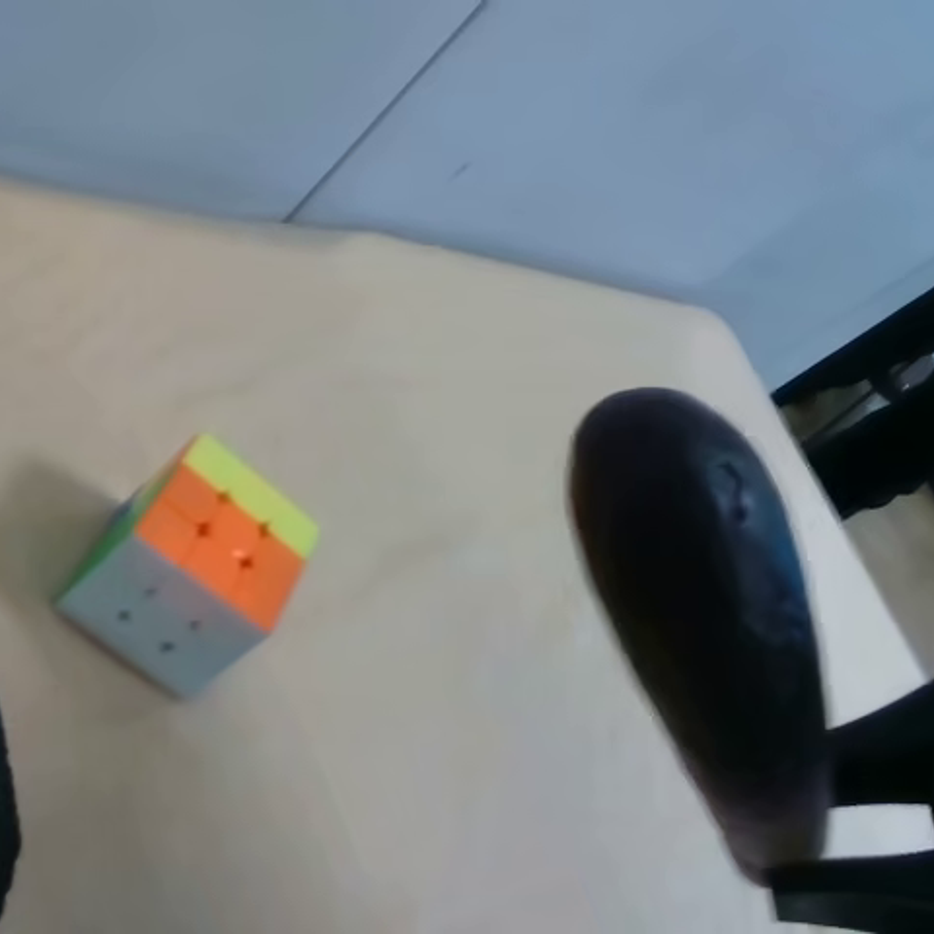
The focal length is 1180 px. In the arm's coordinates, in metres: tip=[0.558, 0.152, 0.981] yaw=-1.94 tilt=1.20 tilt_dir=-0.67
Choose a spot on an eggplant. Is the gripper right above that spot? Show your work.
Eggplant: at (678, 506)
Spot straight below the gripper: below the image
Offset right in the image ≈ 0.076 m
Offset up in the image ≈ 0.082 m
Image right, in the arm's axes = (cos(yaw), sin(yaw)) = (cos(-1.94), sin(-1.94)) = (-0.361, -0.933)
Image up, in the arm's axes = (-sin(yaw), cos(yaw)) = (0.933, -0.361)
Move = offset right · image right + offset up · image up = 0.076 · (-0.361, -0.933) + 0.082 · (0.933, -0.361) = (0.049, -0.101) m
Goal = tip + move = (0.558, 0.152) + (0.049, -0.101) = (0.607, 0.051) m
Length of the move = √(0.049² + (-0.101)²) = 0.112 m
Lined up (within 0.02 m)? 0.112 ≥ 0.02, so no
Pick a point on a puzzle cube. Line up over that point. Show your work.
Puzzle cube: at (185, 584)
Spot straight below the gripper: below the image
Offset right in the image ≈ 0.055 m
Offset up in the image ≈ 0.156 m
Image right, in the arm's axes = (cos(yaw), sin(yaw)) = (cos(-1.94), sin(-1.94)) = (-0.361, -0.933)
Image up, in the arm's axes = (-sin(yaw), cos(yaw)) = (0.933, -0.361)
Move = offset right · image right + offset up · image up = 0.055 · (-0.361, -0.933) + 0.156 · (0.933, -0.361) = (0.126, -0.108) m
Goal = tip + move = (0.558, 0.152) + (0.126, -0.108) = (0.684, 0.044) m
Length of the move = √(0.126² + (-0.108)²) = 0.166 m
Already lined up (within 0.02 m)? 0.166 ≥ 0.02, so no
